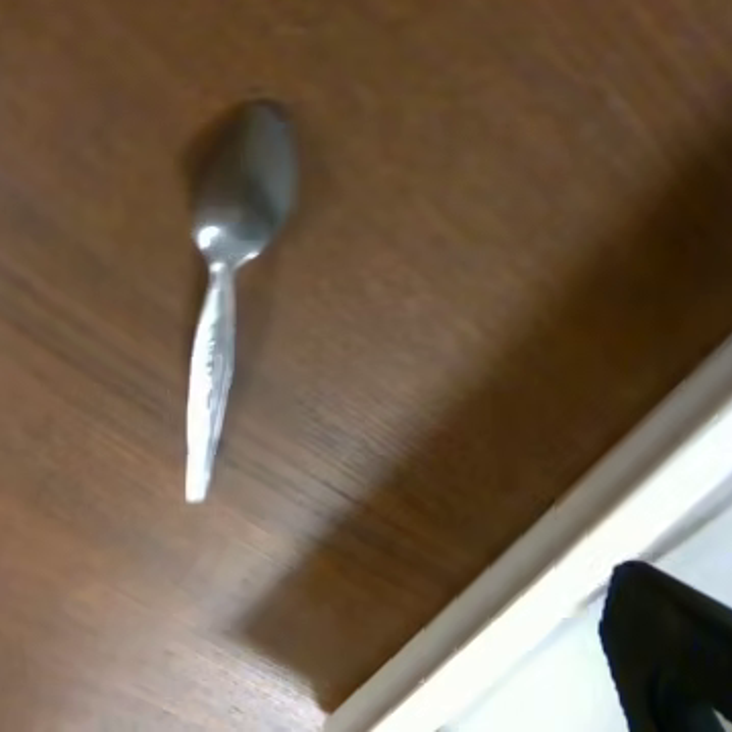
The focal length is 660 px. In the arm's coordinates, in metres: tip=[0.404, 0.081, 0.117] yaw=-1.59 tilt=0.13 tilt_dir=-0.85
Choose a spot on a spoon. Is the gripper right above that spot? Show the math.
Spoon: pixel (223, 284)
Going straight down, the gripper lands at: (254, 329)
Error right in the image ~ -0.010 m
Error up in the image ~ 0.016 m
Image right, in the arm's axes = (cos(yaw), sin(yaw)) = (cos(-1.59), sin(-1.59)) = (-0.019, -1.000)
Image up, in the arm's axes = (-sin(yaw), cos(yaw)) = (1.000, -0.019)
Move = error right * image right + error up * image up = -0.010 * (-0.019, -1.000) + 0.016 * (1.000, -0.019) = (0.016, 0.010) m
Target = tip + move = (0.404, 0.081) + (0.016, 0.010) = (0.420, 0.091) m
Length of the move = sqrt(0.016**2 + 0.010**2) = 0.019 m
Lined up (within 0.02 m)? 0.019 < 0.02, so yes
